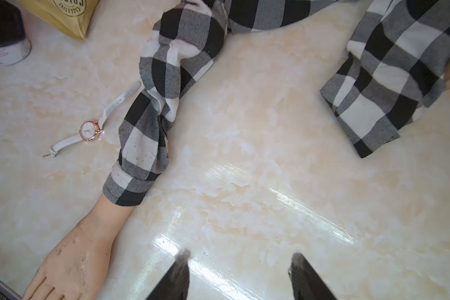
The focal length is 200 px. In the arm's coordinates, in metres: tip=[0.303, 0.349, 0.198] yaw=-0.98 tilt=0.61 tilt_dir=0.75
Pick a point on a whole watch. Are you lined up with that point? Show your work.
Whole watch: at (89, 130)
Where the gripper would land if lowered straight down: (250, 216)
Offset right in the picture ≈ -0.255 m
Offset up in the picture ≈ 0.118 m
Picture right, in the arm's axes = (cos(yaw), sin(yaw)) = (cos(-0.98), sin(-0.98)) = (0.557, -0.830)
Picture up, in the arm's axes = (-sin(yaw), cos(yaw)) = (0.830, 0.557)
Move = offset right × picture right + offset up × picture up = -0.255 × (0.557, -0.830) + 0.118 × (0.830, 0.557) = (-0.044, 0.277) m
New position = tip + move = (0.303, 0.349) + (-0.044, 0.277) = (0.259, 0.626) m
Length of the move = √((-0.044)² + 0.277²) = 0.280 m
Lined up (within 0.02 m)? 0.280 ≥ 0.02, so no
